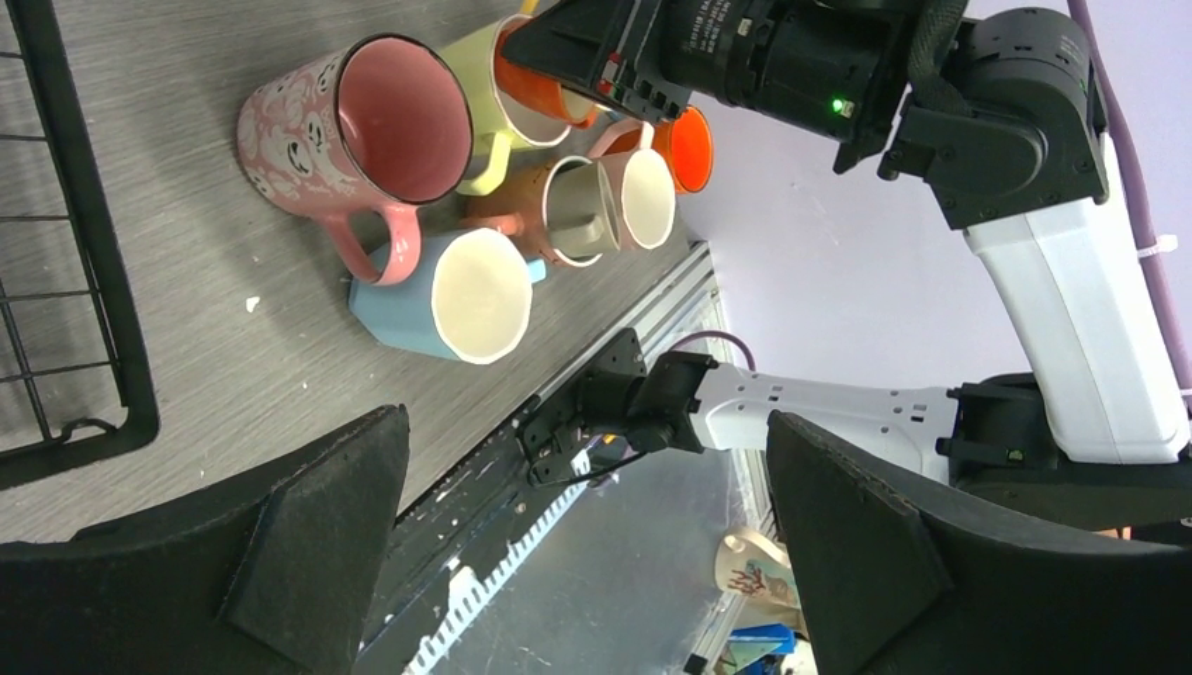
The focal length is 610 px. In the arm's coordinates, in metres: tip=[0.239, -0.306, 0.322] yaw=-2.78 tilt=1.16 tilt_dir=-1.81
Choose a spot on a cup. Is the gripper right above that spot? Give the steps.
Cup: at (638, 172)
Spot straight below the gripper: (155, 368)
Error right in the image ≈ 0.307 m
Error up in the image ≈ 0.155 m
Image right, in the arm's axes = (cos(yaw), sin(yaw)) = (cos(-2.78), sin(-2.78)) = (-0.935, -0.354)
Image up, in the arm's axes = (-sin(yaw), cos(yaw)) = (0.354, -0.935)
Move = error right × image right + error up × image up = 0.307 × (-0.935, -0.354) + 0.155 × (0.354, -0.935) = (-0.232, -0.254) m
Target = tip + move = (0.239, -0.306) + (-0.232, -0.254) = (0.007, -0.560) m
Length of the move = √((-0.232)² + (-0.254)²) = 0.344 m
Lined up (within 0.02 m)? 0.344 ≥ 0.02, so no
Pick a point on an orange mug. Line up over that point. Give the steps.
Orange mug: at (532, 87)
Spot straight below the gripper: (155, 368)
Error right in the image ≈ 0.151 m
Error up in the image ≈ 0.168 m
Image right, in the arm's axes = (cos(yaw), sin(yaw)) = (cos(-2.78), sin(-2.78)) = (-0.935, -0.354)
Image up, in the arm's axes = (-sin(yaw), cos(yaw)) = (0.354, -0.935)
Move = error right × image right + error up × image up = 0.151 × (-0.935, -0.354) + 0.168 × (0.354, -0.935) = (-0.082, -0.211) m
Target = tip + move = (0.239, -0.306) + (-0.082, -0.211) = (0.157, -0.517) m
Length of the move = √((-0.082)² + (-0.211)²) = 0.226 m
Lined up to begin with (within 0.02 m)? 0.226 ≥ 0.02, so no
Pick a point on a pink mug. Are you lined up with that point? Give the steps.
Pink mug: at (333, 175)
Spot straight below the gripper: (155, 368)
Error right in the image ≈ 0.049 m
Error up in the image ≈ 0.102 m
Image right, in the arm's axes = (cos(yaw), sin(yaw)) = (cos(-2.78), sin(-2.78)) = (-0.935, -0.354)
Image up, in the arm's axes = (-sin(yaw), cos(yaw)) = (0.354, -0.935)
Move = error right × image right + error up × image up = 0.049 × (-0.935, -0.354) + 0.102 × (0.354, -0.935) = (-0.010, -0.113) m
Target = tip + move = (0.239, -0.306) + (-0.010, -0.113) = (0.229, -0.419) m
Length of the move = √((-0.010)² + (-0.113)²) = 0.113 m
Lined up (within 0.02 m)? 0.113 ≥ 0.02, so no
